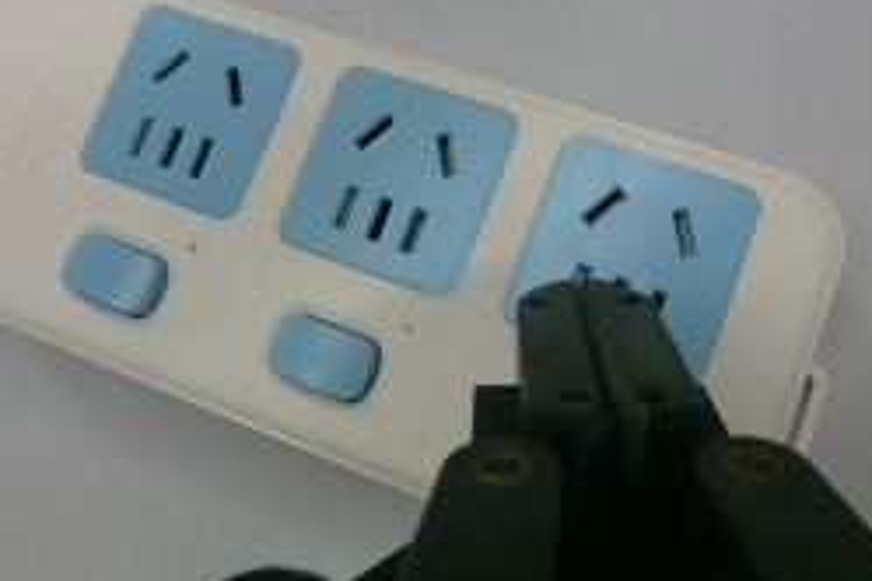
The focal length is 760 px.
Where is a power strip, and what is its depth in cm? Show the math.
Pixel: (243, 201)
Endpoints: (312, 449), (430, 67)
Size in pixels = sqrt((430 - 312)^2 + (449 - 67)^2) = 400 px
Physical size ≈ 6.9 cm
Distance = focal length * physical size / size in pixels = 760 * 6.9 / 400 = 13.1 cm
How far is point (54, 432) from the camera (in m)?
0.162
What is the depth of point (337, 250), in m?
0.130
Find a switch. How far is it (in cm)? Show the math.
Pixel: (323, 355)
Endpoints: (273, 339), (375, 377)
Size in pixels = sqrt((375 - 273)^2 + (377 - 339)^2) = 109 px
Physical size ≈ 1.9 cm
Distance = focal length * physical size / size in pixels = 760 * 1.9 / 109 = 13.2 cm
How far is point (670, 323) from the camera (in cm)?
12.1
